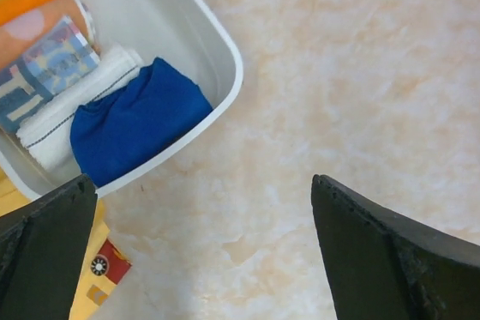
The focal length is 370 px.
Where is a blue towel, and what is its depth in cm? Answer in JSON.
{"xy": [129, 123], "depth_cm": 39.0}
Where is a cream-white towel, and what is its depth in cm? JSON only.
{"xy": [43, 134], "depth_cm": 40.7}
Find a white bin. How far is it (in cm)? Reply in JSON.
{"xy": [152, 15], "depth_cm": 50.6}
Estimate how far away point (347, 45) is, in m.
0.514
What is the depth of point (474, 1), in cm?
54.8
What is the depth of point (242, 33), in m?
0.510
